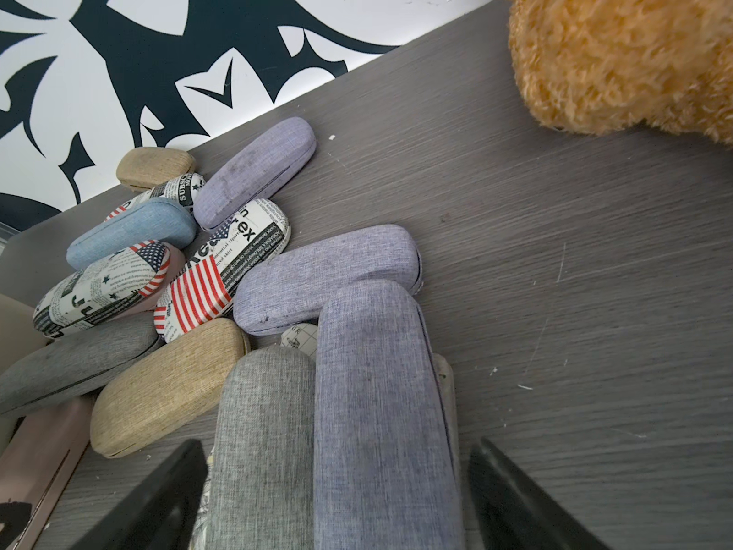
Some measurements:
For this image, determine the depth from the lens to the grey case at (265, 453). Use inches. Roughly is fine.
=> The grey case at (265, 453) appears at a camera distance of 6 inches.
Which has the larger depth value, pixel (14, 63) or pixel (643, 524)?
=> Of pixel (14, 63) and pixel (643, 524), the one sitting further away is pixel (14, 63).
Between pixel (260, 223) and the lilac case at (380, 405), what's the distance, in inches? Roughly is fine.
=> Measured point to point, pixel (260, 223) and the lilac case at (380, 405) are 8 inches apart.
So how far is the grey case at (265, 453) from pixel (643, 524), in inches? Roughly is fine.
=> Measured in 3D, the distance from the grey case at (265, 453) to pixel (643, 524) is 7 inches.
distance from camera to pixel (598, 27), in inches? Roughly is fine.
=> The distance between the lens and pixel (598, 27) is 4 inches.
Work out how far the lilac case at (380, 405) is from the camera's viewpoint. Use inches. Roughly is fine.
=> The depth at the lilac case at (380, 405) is 6 inches.
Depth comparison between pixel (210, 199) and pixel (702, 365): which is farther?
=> Of pixel (210, 199) and pixel (702, 365), the more remote from the camera is pixel (210, 199).
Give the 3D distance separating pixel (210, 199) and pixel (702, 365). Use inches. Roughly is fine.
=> Taking depth into account, pixel (210, 199) and pixel (702, 365) are 15 inches apart.
